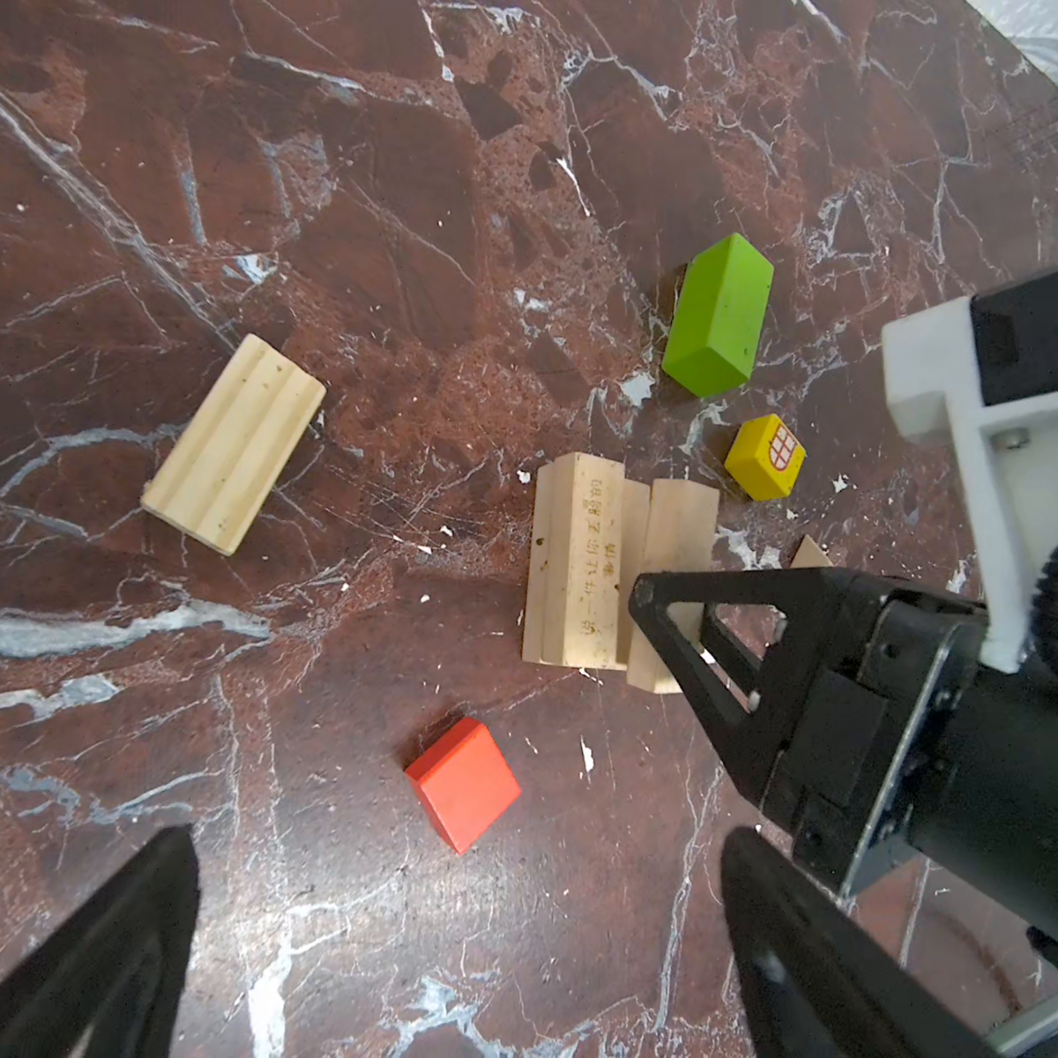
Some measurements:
Q: If the arm must grab whichever item is horizontally nearer the right edge of the image, which does it take, the yellow cube at 765,457 or the red cube at 460,777?
A: the yellow cube
Q: In image coordinates where y increases downward, which object has the smaller y value: the yellow cube at 765,457 or the red cube at 460,777?
A: the yellow cube
Q: Say someone nudges the yellow cube at 765,457 straight away from the middle of the picture. Would it slide left or right?
A: right
Q: If the picture were mirrored top-to-bottom, would the red cube at 460,777 then sit nearer the bottom edge than the yellow cube at 765,457?
A: no
